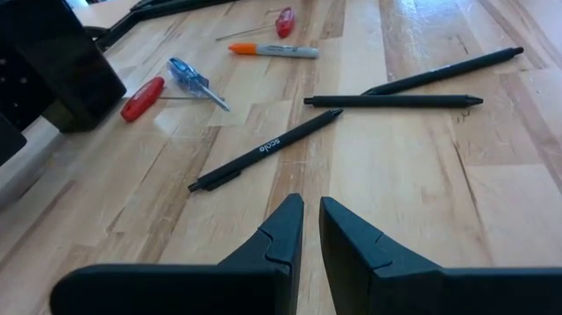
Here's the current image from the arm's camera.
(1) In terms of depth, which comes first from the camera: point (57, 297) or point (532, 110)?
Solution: Point (57, 297).
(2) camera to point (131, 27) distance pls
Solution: 24.2 in.
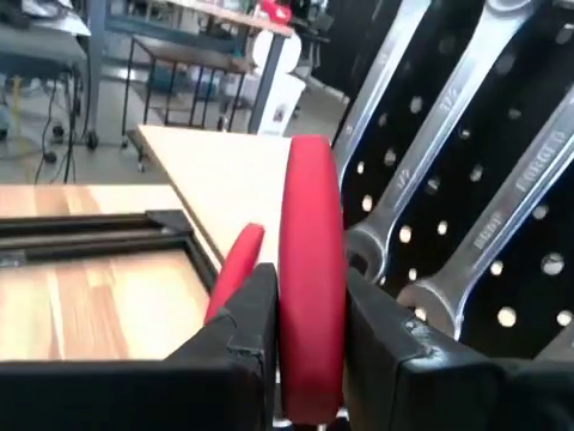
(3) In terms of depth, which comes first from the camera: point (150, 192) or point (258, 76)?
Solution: Point (150, 192).
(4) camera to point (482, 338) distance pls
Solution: 5.6 in.
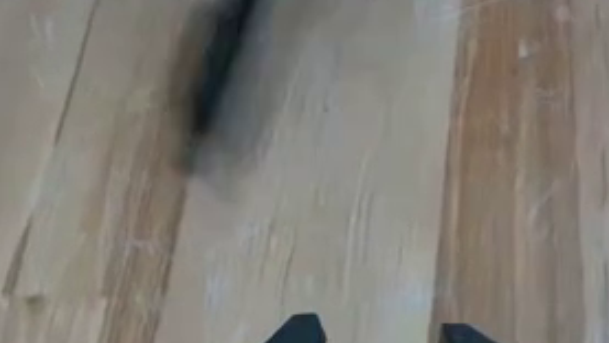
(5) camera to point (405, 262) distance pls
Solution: 5.6 in.
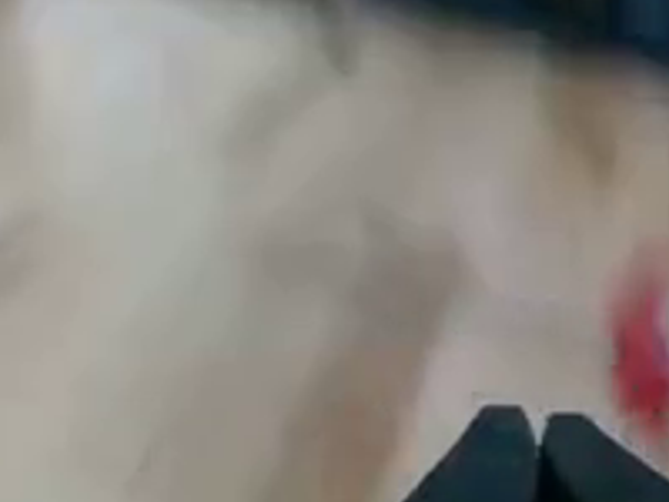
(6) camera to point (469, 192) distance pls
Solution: 16.5 in.
